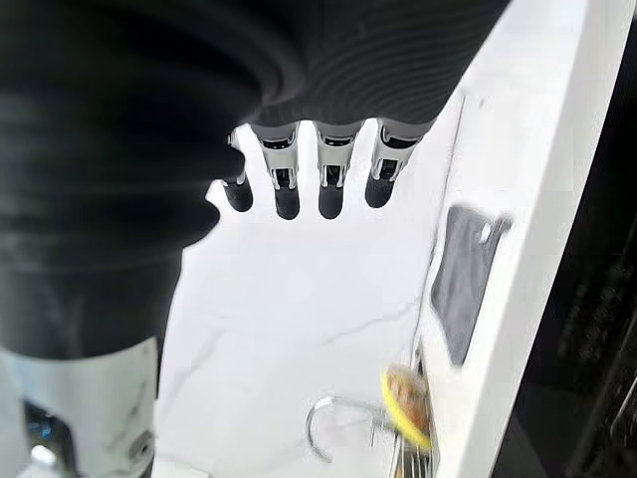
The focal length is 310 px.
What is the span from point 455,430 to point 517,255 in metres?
0.297

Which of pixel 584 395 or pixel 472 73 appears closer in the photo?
pixel 584 395

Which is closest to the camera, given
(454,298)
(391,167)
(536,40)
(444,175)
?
(391,167)

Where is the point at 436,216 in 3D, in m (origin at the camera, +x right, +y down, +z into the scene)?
(0.359, -0.108, 0.848)

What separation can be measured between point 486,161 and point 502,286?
23.6cm

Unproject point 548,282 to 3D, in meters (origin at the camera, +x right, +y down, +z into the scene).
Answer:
(0.262, 0.027, 0.334)

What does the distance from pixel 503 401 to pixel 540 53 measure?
1.341 feet

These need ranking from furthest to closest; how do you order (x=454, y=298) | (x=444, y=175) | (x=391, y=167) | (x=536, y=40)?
1. (x=444, y=175)
2. (x=454, y=298)
3. (x=536, y=40)
4. (x=391, y=167)

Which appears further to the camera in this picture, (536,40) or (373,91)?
(536,40)

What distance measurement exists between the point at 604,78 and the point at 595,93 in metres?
0.014

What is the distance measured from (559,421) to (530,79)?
0.433 metres

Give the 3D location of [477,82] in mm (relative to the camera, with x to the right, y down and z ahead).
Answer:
(344, -348, 620)

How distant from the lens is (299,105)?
0.207 ft

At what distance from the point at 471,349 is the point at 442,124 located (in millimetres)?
581

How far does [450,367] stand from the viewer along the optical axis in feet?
1.794

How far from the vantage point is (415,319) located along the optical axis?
949mm

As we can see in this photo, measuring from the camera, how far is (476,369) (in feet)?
1.375

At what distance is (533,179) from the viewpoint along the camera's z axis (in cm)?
33.0

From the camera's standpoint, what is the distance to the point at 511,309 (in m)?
0.354

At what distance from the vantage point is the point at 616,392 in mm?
382

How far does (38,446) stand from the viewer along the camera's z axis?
0.046 m

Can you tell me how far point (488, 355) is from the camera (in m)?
0.385
